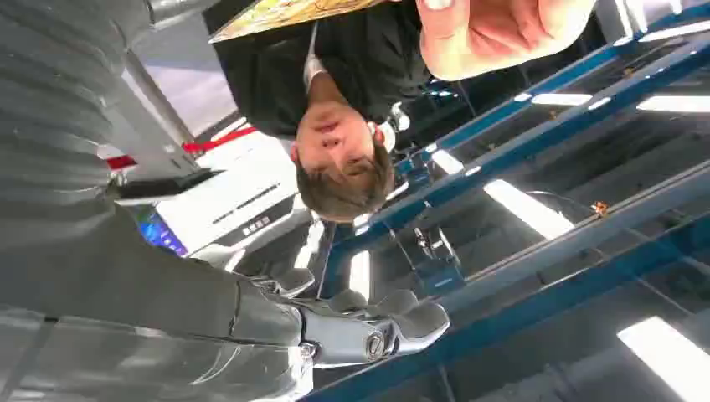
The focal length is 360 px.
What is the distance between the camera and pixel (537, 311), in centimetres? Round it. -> Roughly 206 centimetres.
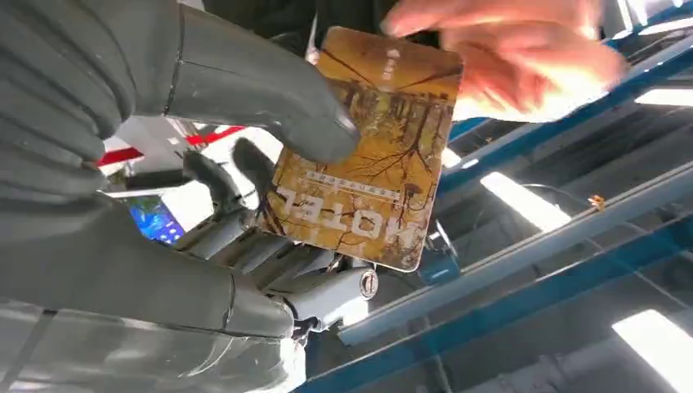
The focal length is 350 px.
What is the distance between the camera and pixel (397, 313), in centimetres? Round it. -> Roughly 247 centimetres.
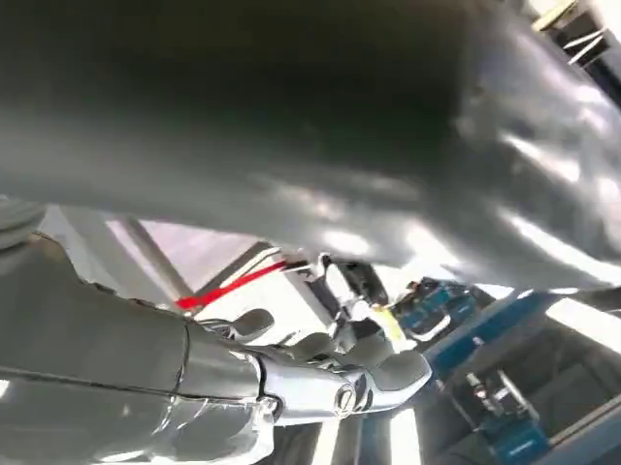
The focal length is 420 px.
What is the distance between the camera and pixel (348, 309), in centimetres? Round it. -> Roughly 193 centimetres.
